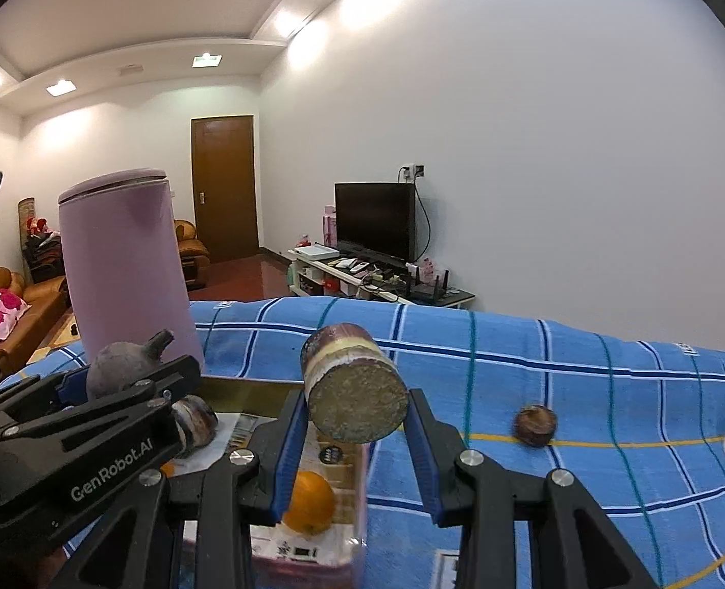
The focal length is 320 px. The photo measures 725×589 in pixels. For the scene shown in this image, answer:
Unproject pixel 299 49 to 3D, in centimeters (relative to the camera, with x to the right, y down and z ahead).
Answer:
(-65.2, -267.9, 259.6)

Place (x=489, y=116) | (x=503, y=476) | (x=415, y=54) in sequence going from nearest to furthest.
(x=503, y=476) → (x=489, y=116) → (x=415, y=54)

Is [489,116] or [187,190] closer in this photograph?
[489,116]

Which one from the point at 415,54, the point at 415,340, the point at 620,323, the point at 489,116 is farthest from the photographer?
the point at 415,54

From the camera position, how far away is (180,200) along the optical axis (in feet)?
11.723

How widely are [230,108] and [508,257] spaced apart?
13.644ft

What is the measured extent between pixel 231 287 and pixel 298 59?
2.629 m

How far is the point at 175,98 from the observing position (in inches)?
120.89

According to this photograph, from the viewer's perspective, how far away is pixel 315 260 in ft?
7.253

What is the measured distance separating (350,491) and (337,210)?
2.205 metres

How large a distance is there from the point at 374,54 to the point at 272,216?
2531 mm

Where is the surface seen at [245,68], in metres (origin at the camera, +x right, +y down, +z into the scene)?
(-1.574, -3.176, 3.293)

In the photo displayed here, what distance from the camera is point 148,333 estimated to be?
23.9cm

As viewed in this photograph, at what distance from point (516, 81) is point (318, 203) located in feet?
6.758

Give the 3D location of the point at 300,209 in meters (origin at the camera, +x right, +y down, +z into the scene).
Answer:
(-0.626, -0.883, 3.112)

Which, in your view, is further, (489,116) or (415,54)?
(415,54)

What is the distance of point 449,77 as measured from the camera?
1373 mm

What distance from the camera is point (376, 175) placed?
2061 mm

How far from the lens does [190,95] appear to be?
3182 mm

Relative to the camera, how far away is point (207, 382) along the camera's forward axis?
0.792ft

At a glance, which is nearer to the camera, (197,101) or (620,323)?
(620,323)

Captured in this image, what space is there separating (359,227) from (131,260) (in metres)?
1.911

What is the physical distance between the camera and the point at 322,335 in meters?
0.129
